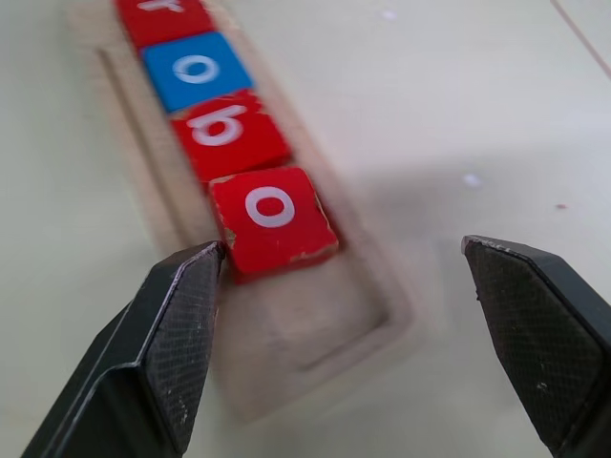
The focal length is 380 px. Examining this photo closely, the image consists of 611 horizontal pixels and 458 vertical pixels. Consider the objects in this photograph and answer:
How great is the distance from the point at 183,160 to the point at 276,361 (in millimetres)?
68

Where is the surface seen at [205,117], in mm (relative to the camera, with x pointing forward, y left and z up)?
(124, 31, 36)

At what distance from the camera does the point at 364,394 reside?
0.099 m

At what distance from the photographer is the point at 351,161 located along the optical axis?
13.3 cm

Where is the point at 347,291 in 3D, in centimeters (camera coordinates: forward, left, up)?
(11.2, -1.4, -1.9)

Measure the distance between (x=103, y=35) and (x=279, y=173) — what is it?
0.091 m

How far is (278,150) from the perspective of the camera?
12.1 cm

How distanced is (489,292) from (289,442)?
0.200 feet

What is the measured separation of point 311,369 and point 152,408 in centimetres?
5.0

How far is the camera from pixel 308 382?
0.327 ft

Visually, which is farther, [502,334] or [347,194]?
[347,194]

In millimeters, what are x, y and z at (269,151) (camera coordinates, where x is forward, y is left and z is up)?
(121, 10, 25)

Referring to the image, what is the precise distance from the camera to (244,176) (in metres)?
0.113

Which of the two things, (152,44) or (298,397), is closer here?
(298,397)

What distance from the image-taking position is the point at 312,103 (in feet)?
0.470

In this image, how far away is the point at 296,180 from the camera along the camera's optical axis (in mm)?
115

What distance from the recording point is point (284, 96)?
0.144 m

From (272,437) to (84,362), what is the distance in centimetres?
5.5

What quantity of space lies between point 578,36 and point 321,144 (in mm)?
151

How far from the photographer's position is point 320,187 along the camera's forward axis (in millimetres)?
127
